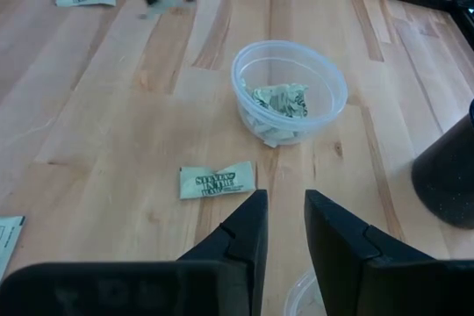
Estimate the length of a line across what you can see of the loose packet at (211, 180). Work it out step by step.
Actual size ≈ 6.3 cm
Edges: (179, 183), (255, 177)
Apparent size = sqrt((255 - 179)^2 + (183 - 177)^2) = 76 px
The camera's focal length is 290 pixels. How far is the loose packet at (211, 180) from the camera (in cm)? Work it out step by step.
Distance from the camera = focal length * actual size / apparent size = 290 * 6.3 / 76 = 24.0 cm
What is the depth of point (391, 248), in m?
0.06
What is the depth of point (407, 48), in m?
0.43
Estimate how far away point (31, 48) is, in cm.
27.9
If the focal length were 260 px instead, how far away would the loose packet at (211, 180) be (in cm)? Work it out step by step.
Distance from the camera = focal length * actual size / apparent size = 260 * 6.3 / 76 = 21.6 cm
